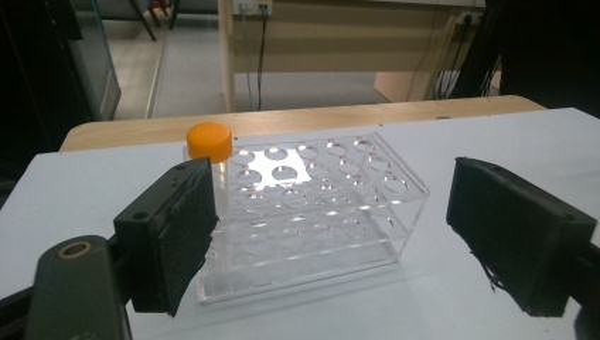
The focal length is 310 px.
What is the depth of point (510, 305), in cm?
22.2
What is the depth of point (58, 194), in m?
0.27
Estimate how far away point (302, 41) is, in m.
1.47
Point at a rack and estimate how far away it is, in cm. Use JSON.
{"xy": [312, 206], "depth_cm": 18.9}
